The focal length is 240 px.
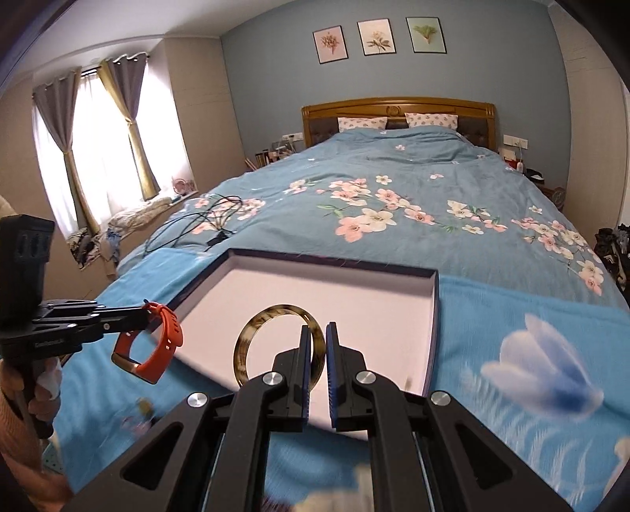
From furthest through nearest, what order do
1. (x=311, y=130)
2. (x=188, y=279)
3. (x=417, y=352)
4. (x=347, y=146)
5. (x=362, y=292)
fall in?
(x=311, y=130), (x=347, y=146), (x=188, y=279), (x=362, y=292), (x=417, y=352)

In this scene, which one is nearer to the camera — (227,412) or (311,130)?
(227,412)

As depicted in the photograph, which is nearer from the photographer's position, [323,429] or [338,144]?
[323,429]

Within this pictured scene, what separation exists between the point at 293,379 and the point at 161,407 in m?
0.20

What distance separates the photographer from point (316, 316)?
0.842ft

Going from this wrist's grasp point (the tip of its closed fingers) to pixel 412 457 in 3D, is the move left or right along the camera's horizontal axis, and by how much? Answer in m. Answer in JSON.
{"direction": "right", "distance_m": 0.022}

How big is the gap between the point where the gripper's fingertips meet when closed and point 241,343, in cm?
5.0

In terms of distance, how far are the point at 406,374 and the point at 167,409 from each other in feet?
0.75

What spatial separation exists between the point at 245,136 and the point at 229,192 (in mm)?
1924

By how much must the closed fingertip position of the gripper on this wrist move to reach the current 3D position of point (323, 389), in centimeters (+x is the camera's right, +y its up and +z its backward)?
(0.4, -5.8, -5.1)

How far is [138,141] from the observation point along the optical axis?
167.2 cm

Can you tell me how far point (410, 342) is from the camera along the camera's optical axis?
0.689 feet

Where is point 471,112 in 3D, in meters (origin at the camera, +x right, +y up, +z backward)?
(1.261, 1.300, -1.336)

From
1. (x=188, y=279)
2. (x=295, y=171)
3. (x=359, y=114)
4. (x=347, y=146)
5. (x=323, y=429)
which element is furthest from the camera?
(x=359, y=114)

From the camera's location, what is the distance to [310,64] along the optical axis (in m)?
1.70

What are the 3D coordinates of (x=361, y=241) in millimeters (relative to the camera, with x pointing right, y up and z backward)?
(92, 65, -487)

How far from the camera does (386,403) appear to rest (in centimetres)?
6.3

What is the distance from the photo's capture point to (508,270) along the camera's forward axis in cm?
36.6

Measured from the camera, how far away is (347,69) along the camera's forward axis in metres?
1.61

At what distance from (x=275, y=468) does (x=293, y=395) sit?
0.12 meters

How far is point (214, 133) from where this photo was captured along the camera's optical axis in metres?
2.19

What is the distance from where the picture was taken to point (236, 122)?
2394mm

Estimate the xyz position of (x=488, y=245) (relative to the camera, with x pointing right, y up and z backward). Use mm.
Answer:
(385, 60, -439)

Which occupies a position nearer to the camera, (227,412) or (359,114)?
(227,412)

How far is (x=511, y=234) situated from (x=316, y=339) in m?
0.63

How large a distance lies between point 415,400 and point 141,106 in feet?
9.65

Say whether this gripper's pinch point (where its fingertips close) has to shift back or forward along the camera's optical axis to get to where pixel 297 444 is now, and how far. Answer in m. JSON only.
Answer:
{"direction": "forward", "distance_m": 0.021}
